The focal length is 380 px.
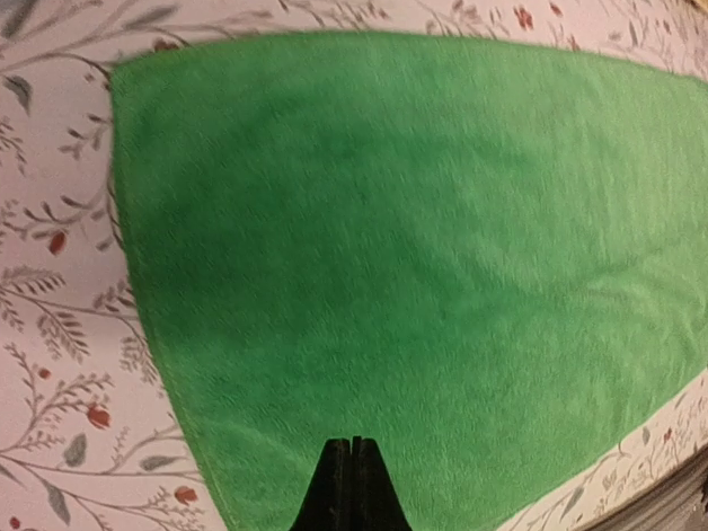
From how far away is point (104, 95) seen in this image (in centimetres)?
13.2

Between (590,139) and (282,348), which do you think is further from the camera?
(590,139)

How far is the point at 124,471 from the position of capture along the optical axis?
143mm

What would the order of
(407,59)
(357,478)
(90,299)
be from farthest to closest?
(407,59), (90,299), (357,478)

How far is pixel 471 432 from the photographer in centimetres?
19.1

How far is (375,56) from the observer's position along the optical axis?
0.164 metres

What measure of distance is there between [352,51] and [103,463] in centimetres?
23.0

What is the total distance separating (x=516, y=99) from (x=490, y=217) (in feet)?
0.234

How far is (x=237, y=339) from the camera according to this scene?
155 mm

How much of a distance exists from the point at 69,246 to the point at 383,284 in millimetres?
140

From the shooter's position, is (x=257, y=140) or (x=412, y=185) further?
(x=412, y=185)

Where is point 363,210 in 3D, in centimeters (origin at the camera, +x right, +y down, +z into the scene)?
(0.4, -2.4, 16.6)

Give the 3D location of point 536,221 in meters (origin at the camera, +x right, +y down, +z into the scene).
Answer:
(0.100, -0.024, 0.194)

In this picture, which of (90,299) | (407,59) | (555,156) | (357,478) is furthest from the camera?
(555,156)

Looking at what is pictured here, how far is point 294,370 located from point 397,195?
0.295 feet

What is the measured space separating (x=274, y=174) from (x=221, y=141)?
2.7 cm

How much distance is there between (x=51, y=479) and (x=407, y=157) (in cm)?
24.1

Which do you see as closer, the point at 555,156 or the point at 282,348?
the point at 282,348

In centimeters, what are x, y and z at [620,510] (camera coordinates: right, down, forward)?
(25.9, 23.8, 25.9)

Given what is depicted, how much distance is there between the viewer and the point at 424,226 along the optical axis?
17.5 cm

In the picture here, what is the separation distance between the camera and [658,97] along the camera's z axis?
234 mm

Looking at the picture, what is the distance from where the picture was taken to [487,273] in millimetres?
186

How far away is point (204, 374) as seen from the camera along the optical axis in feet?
0.498
